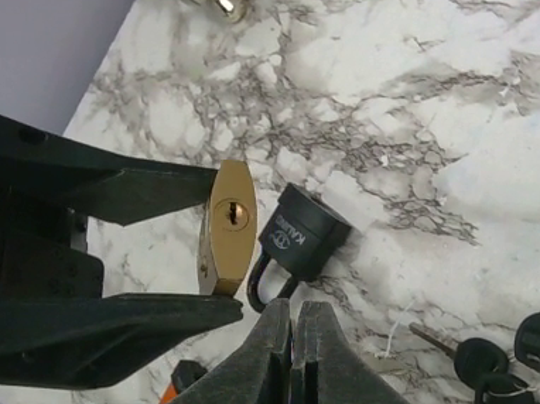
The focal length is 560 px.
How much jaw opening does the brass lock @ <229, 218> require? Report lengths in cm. 1.9 cm.
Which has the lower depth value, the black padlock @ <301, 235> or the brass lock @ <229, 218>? The brass lock.
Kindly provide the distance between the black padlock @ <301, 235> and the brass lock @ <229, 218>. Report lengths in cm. 16.2 cm.
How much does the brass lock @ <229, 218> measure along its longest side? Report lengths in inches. 2.0 in.
